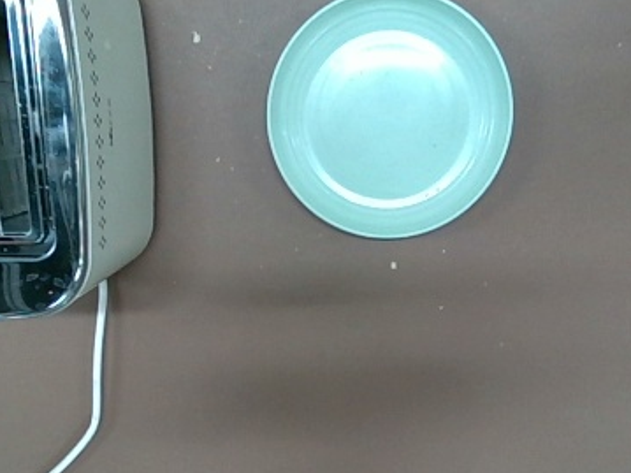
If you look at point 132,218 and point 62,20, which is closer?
point 62,20

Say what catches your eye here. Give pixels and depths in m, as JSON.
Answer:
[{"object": "green plate", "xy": [391, 113], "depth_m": 0.576}]

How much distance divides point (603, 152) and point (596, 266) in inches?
3.94

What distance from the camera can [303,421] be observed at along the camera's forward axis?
0.634 meters

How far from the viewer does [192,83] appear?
1.912 feet

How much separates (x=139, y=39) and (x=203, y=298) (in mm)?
224

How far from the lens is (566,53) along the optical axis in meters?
0.572

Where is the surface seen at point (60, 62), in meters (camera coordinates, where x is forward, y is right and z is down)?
(0.406, -0.149, -0.101)

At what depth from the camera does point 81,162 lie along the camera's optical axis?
42.1 cm

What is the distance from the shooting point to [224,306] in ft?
2.021

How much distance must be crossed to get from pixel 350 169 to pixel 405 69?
9.3 centimetres

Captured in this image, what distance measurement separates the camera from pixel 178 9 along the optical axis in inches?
22.55

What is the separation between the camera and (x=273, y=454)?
0.641 m

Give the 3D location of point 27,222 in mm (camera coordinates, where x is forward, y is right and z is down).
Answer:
(436, -184, -9)

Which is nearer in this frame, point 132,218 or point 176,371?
point 132,218

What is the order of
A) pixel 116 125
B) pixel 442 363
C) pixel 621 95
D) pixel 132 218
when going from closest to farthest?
pixel 116 125
pixel 132 218
pixel 621 95
pixel 442 363

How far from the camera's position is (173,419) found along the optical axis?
637 millimetres

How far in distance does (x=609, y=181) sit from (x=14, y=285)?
477mm
